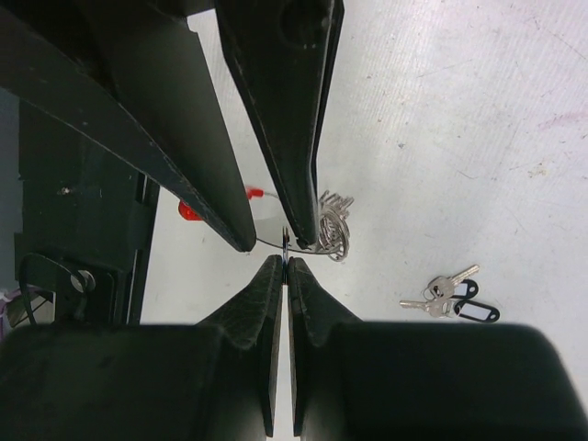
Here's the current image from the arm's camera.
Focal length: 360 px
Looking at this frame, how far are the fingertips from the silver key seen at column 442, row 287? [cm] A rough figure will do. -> roughly 28 centimetres
